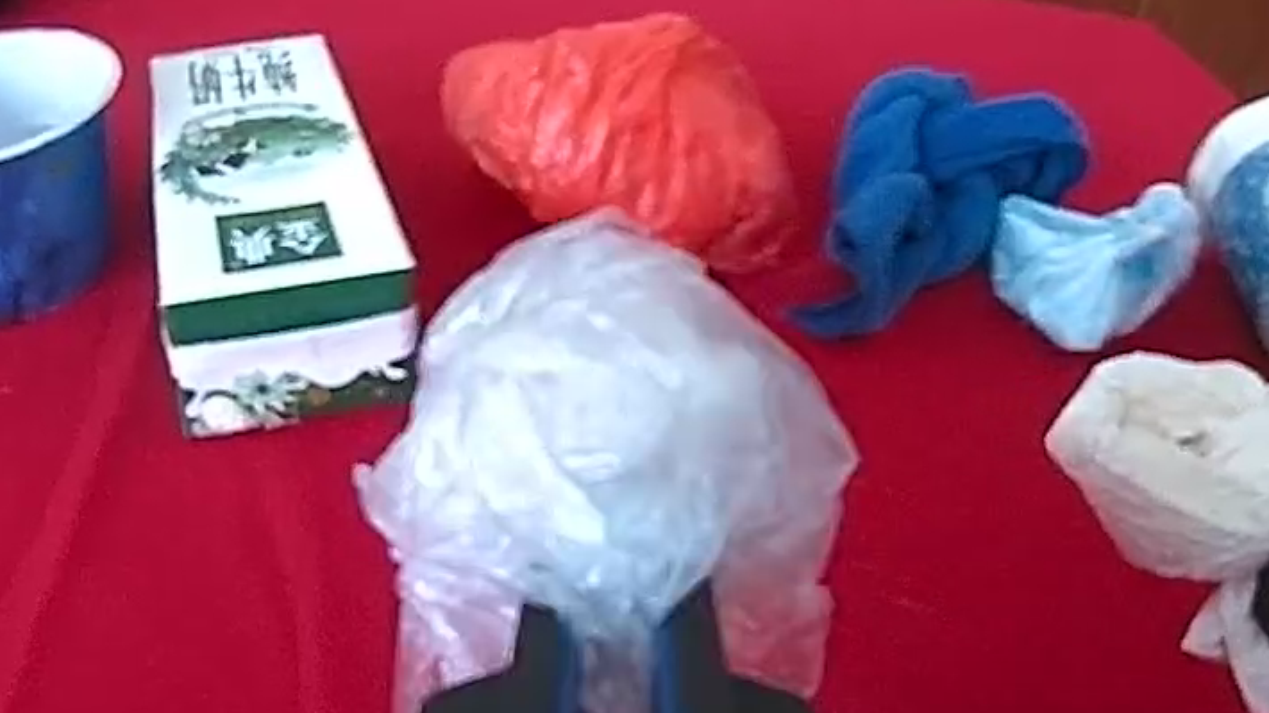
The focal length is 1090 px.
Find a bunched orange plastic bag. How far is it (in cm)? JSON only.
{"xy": [626, 131], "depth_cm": 24.9}
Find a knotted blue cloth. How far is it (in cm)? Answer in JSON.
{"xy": [939, 193], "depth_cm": 28.4}
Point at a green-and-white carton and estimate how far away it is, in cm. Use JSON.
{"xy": [268, 211], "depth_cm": 22.8}
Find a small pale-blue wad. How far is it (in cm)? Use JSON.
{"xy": [1091, 265], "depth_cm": 25.6}
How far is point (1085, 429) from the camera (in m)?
0.163
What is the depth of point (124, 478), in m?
0.209
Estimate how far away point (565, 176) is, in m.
0.254
